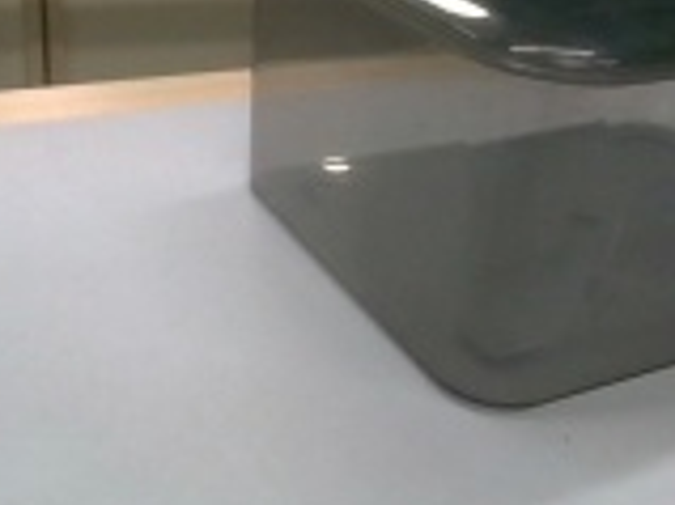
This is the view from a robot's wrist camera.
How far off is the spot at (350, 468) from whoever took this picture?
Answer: About 23 centimeters.
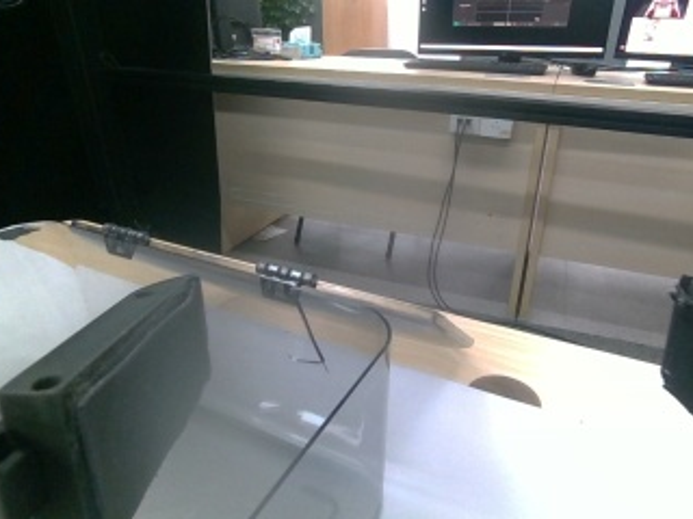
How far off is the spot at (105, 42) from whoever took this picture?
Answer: About 128 centimeters.
